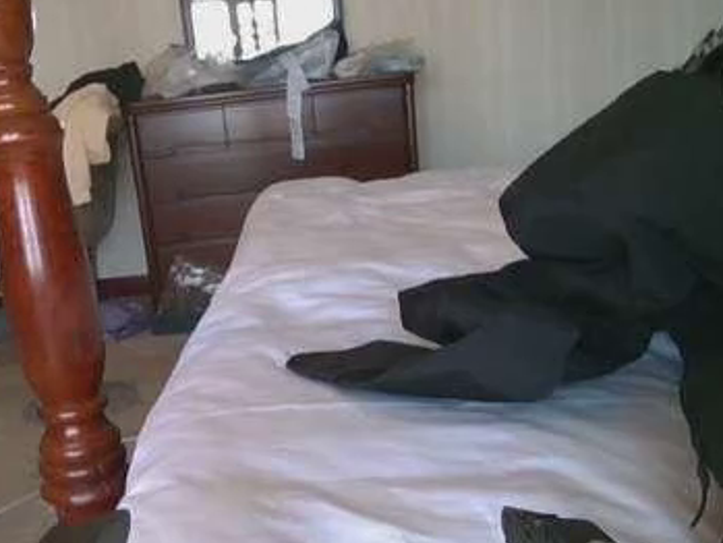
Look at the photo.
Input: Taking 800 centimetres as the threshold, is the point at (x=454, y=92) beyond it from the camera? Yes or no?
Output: No.
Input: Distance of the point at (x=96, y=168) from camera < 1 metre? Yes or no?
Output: No.
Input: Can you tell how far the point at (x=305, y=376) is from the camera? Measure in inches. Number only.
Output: 23.4
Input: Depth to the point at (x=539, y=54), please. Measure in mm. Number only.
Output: 3865
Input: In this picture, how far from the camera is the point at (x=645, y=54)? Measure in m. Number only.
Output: 3.900
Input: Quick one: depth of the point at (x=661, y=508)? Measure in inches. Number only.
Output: 15.9
